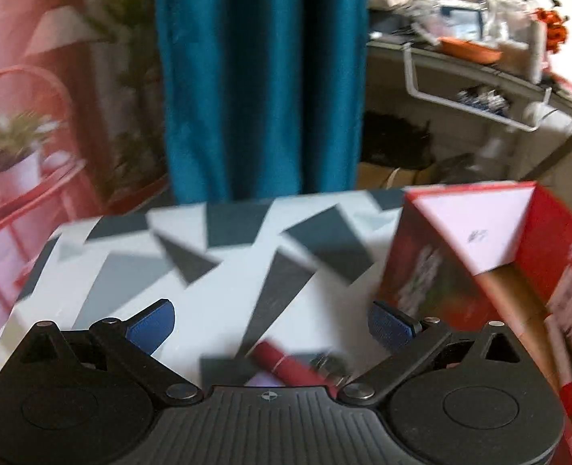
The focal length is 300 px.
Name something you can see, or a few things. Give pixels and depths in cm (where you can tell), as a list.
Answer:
- dark red tube (288, 364): 23.4 cm
- potted plant (15, 147)
- table (211, 281): 33.9 cm
- box (517, 264): 33.0 cm

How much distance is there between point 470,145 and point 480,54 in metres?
0.689

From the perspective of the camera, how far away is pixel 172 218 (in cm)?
44.1

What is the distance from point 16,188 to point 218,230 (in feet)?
2.083

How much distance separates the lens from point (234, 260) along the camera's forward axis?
1.209 ft

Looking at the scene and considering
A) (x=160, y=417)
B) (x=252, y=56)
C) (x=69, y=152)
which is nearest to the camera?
(x=160, y=417)

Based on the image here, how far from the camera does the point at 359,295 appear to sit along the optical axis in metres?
0.324

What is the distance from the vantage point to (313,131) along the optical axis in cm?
48.8

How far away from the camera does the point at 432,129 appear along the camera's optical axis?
1.071 metres

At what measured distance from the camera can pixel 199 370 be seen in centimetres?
24.8

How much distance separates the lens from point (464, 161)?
108.8 centimetres

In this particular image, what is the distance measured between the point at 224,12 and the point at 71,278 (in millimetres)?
401

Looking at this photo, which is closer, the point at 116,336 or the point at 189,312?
the point at 116,336

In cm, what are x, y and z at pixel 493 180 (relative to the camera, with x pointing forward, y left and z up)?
(107.7, -91.0, 22.5)

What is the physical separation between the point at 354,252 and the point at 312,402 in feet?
1.099

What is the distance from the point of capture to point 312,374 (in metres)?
0.229

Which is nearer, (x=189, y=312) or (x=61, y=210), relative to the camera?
(x=189, y=312)

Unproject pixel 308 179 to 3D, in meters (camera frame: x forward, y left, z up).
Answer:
(0.538, -0.041, 0.095)
